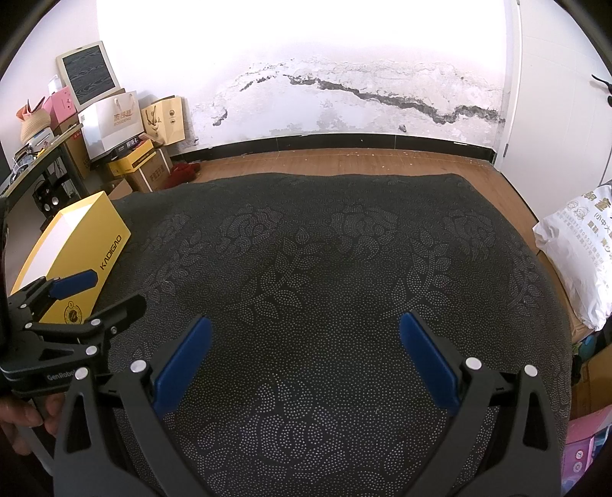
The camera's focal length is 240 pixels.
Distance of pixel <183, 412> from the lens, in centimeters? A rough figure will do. about 16 cm
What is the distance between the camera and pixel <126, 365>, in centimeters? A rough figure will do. about 19 cm
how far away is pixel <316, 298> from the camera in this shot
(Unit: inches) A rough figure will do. about 10 in
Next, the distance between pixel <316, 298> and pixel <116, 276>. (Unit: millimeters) about 329 mm
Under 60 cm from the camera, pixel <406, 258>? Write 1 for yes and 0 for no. 1
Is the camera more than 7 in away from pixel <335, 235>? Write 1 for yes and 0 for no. 1
